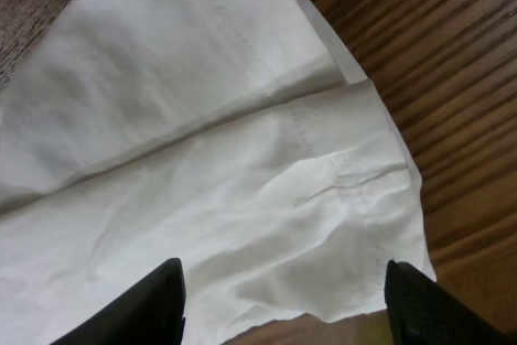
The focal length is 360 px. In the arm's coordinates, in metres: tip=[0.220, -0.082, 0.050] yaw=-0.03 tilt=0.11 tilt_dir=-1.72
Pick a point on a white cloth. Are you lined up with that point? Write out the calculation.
White cloth: at (248, 184)
Going straight down, the gripper lands at: (295, 160)
Gap right in the picture ~ -0.020 m
Gap up in the picture ~ -0.013 m
Picture right, in the arm's axes = (cos(yaw), sin(yaw)) = (cos(-0.03), sin(-0.03)) = (1.000, -0.030)
Picture up, in the arm's axes = (-sin(yaw), cos(yaw)) = (0.030, 1.000)
Move = gap right * picture right + gap up * picture up = -0.020 * (1.000, -0.030) + (-0.013) * (0.030, 1.000) = (-0.020, -0.012) m
Goal = tip + move = (0.220, -0.082) + (-0.020, -0.012) = (0.200, -0.094) m
Length of the move = sqrt((-0.020)**2 + (-0.012)**2) = 0.023 m
Lined up (within 0.02 m)? 0.023 >= 0.02, so no
